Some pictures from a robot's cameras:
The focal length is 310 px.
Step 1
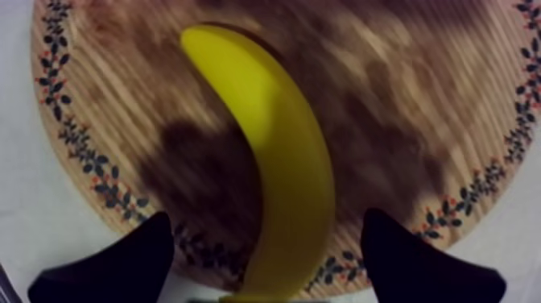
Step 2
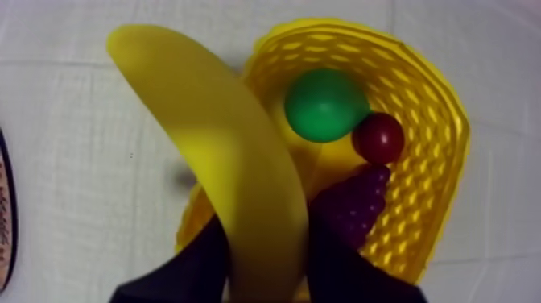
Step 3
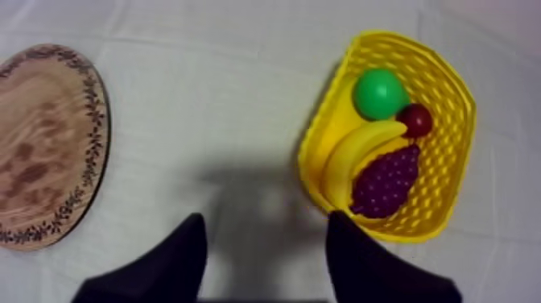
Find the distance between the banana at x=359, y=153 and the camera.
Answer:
Roughly 36.1 cm from the viewpoint.
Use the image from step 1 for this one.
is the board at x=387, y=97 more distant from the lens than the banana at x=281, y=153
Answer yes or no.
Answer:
yes
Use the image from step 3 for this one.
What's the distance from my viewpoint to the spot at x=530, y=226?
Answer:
It's 40.8 cm away.
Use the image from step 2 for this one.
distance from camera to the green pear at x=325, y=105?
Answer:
23.9 cm, roughly.
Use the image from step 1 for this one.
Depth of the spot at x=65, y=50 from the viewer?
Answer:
Looks like 13.5 cm.
